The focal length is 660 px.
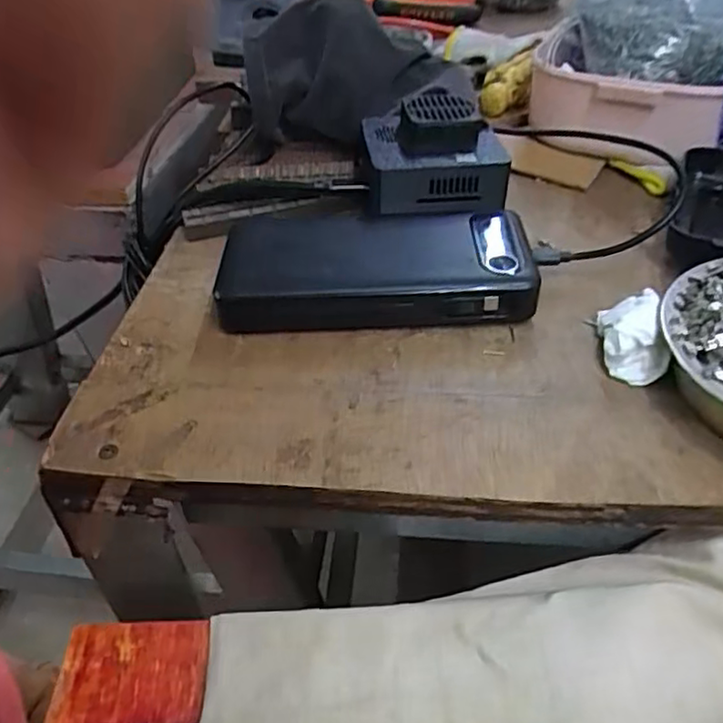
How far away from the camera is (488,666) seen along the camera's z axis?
9.00 inches

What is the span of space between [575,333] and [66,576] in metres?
0.79

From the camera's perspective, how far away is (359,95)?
40.7 cm

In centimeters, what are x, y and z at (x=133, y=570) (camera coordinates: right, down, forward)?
(-10.6, 9.7, 30.4)

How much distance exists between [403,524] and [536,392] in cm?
8.6

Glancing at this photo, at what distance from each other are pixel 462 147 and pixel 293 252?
113 millimetres

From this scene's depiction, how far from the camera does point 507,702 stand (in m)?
0.22

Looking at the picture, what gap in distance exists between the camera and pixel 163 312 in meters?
0.34

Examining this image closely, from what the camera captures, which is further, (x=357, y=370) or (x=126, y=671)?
(x=357, y=370)

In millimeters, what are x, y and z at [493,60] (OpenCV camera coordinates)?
(101, -229, 500)

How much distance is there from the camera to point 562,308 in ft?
1.08

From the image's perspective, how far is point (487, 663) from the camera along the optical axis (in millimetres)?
230

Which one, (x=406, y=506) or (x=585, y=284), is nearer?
(x=406, y=506)

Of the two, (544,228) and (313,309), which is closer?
(313,309)

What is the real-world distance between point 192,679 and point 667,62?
419mm

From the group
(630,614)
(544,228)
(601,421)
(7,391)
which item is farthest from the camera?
(7,391)

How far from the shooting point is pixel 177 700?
229 millimetres

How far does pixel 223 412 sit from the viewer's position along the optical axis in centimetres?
28.2

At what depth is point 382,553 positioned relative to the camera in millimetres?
313

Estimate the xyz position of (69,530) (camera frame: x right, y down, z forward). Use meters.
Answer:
(-0.127, 0.074, 0.287)

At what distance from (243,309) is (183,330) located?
3.8 cm

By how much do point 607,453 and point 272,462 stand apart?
5.21 inches

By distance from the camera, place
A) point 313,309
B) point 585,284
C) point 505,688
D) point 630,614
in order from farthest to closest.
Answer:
point 585,284 > point 313,309 > point 630,614 > point 505,688
